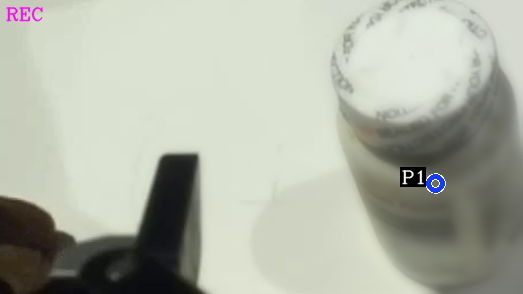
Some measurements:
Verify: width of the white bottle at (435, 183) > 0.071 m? No
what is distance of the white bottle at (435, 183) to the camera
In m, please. 0.206 m
